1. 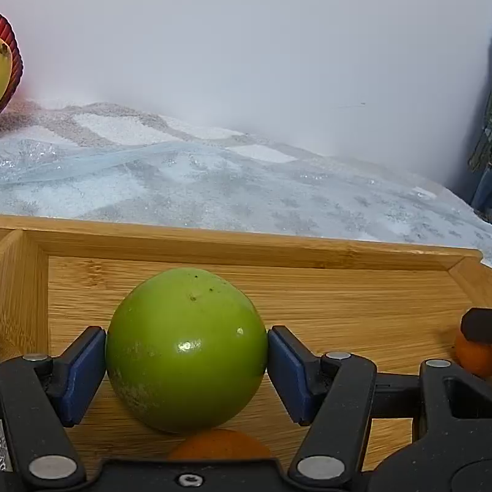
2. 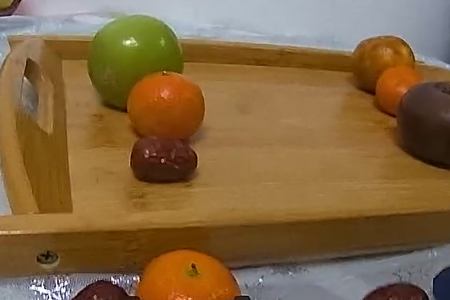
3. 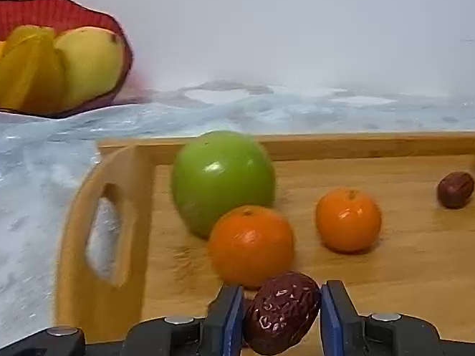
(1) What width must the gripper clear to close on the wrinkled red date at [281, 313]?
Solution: Around 17 mm
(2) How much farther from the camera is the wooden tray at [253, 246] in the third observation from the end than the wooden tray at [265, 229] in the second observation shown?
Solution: 58 mm
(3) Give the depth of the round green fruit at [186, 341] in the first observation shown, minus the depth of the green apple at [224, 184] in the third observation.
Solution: -143 mm
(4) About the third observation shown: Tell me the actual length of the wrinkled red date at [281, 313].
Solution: Around 25 mm
